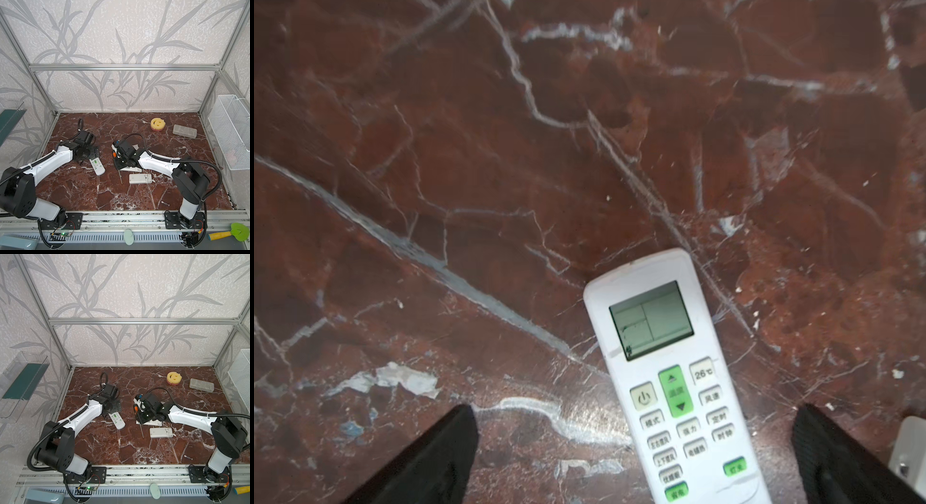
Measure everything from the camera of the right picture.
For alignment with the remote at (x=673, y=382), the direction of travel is right.
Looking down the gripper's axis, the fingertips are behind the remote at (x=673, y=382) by 4.9 centimeters.
